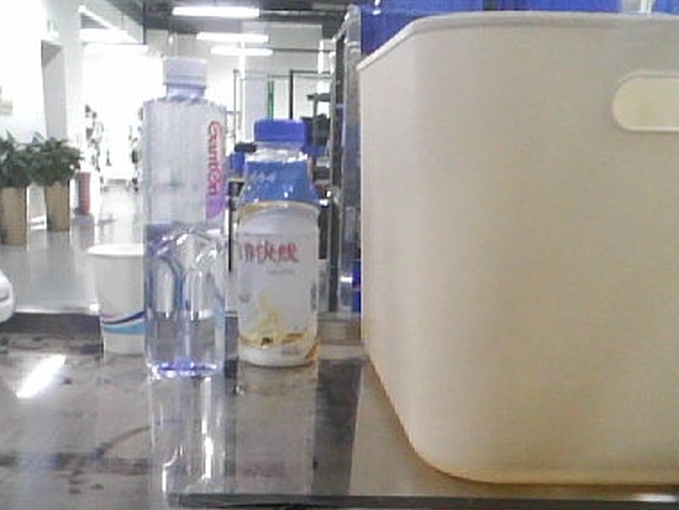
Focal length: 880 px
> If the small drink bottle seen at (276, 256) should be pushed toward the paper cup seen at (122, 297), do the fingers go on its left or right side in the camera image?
right
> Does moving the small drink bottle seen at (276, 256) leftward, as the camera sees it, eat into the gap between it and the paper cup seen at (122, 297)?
yes
